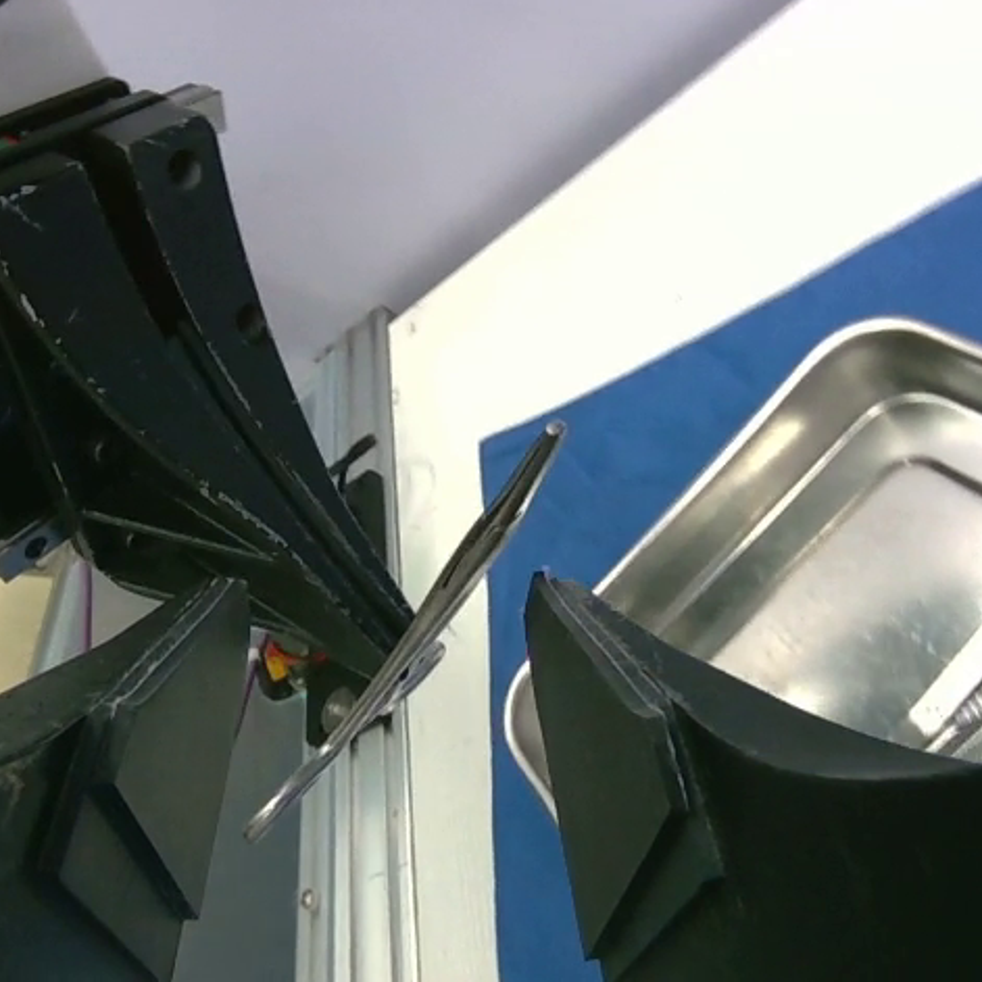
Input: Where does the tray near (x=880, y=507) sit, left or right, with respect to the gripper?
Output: Right
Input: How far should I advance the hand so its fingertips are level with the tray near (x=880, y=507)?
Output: 0.124 m
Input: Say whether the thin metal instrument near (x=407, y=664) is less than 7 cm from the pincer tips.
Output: Yep
